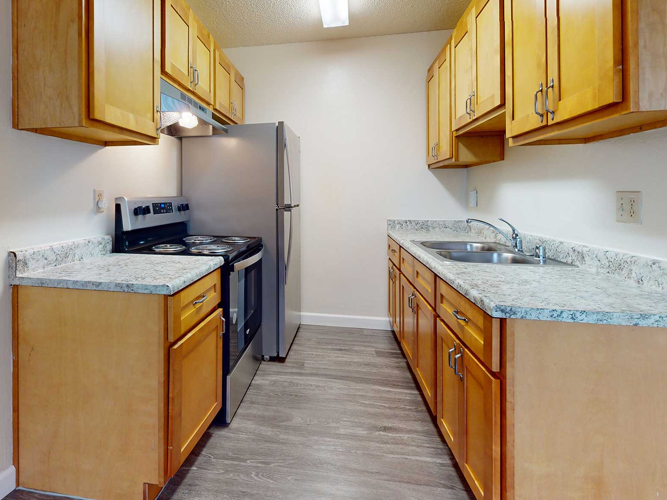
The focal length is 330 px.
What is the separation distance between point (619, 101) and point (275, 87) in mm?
2838

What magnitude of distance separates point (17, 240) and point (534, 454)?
6.46 ft

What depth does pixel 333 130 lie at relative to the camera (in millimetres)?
3063

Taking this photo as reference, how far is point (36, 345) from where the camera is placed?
1.37 m

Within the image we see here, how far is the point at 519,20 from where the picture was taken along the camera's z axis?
133cm

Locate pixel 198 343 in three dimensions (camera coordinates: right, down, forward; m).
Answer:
(-0.56, 0.40, 1.47)

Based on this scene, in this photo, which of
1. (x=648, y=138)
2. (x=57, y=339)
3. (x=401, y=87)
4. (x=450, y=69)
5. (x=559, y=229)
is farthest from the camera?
(x=401, y=87)

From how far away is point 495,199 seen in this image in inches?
92.8

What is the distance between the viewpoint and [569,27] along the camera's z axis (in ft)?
3.36

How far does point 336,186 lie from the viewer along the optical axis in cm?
309

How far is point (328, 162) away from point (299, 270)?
103 centimetres

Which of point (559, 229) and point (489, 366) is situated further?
point (559, 229)

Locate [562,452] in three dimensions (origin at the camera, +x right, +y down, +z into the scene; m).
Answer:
(0.64, 0.56, 0.88)

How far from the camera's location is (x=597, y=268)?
130 centimetres

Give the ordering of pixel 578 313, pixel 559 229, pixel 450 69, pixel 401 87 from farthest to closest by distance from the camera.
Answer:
pixel 401 87 → pixel 450 69 → pixel 559 229 → pixel 578 313

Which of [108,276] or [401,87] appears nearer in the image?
[108,276]

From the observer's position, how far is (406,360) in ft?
8.01

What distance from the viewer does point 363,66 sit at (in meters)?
2.98

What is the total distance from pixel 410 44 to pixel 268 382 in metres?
2.96

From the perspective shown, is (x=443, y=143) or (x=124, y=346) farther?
(x=443, y=143)

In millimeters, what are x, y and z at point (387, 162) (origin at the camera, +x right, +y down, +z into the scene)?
(507, -799, 2999)

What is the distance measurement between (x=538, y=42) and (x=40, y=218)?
2.13 metres

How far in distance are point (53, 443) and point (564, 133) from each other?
2.29 metres
